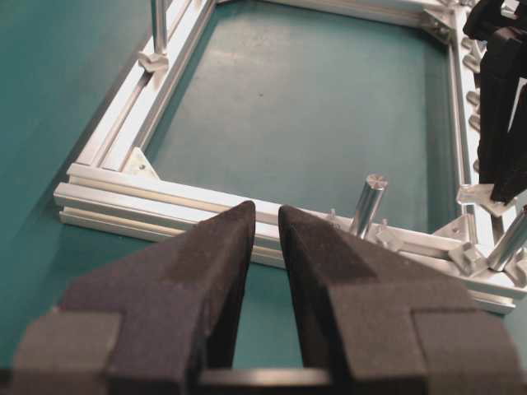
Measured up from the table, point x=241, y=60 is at zero millimetres.
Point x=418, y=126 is zero millimetres above the table.
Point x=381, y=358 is two hundred forty-two millimetres above the table.
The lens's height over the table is two hundred ninety-five millimetres.
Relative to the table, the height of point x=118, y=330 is two hundred thirty-eight millimetres.
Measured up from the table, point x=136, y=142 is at eighteen millimetres.
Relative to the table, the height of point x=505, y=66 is one hundred fifty-one millimetres.
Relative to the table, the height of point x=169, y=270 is two hundred twenty-nine millimetres.
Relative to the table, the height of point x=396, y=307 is two hundred forty millimetres.
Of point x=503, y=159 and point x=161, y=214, point x=503, y=159 is higher.
